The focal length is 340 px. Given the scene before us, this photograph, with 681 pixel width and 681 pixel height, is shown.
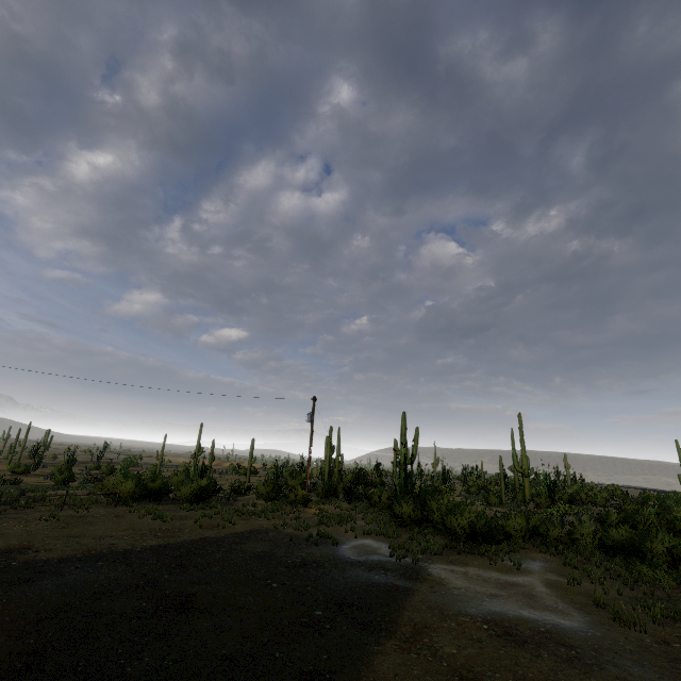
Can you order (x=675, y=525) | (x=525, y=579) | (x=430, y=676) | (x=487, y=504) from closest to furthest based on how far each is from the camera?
1. (x=430, y=676)
2. (x=525, y=579)
3. (x=675, y=525)
4. (x=487, y=504)

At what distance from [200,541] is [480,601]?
1055 centimetres

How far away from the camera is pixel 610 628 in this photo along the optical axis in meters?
8.54

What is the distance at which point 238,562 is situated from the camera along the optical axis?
450 inches

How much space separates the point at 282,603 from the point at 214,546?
608 cm

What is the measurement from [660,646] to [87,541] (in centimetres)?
1736

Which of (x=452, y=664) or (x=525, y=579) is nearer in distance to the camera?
(x=452, y=664)

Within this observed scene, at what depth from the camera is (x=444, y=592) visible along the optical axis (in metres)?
10.3

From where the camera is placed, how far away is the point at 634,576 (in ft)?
41.6

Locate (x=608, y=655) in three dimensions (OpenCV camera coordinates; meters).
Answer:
(5.61, 6.61, 7.14)

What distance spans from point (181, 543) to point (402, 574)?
857cm

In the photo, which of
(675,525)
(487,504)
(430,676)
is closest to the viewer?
(430,676)

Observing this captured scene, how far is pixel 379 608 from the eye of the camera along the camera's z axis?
8.75m

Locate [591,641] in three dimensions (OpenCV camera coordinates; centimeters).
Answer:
(571, 685, 776)

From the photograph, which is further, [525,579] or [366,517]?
[366,517]

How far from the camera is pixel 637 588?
12.0 m

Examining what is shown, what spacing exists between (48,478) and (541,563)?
53.4 meters

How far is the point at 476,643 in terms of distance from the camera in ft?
24.0

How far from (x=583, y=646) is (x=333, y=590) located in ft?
19.6

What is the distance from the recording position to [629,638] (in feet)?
26.3

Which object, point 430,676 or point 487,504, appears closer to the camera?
point 430,676

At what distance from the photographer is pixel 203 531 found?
52.1 feet

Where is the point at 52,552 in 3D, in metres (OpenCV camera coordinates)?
(-9.01, 6.64, 10.66)
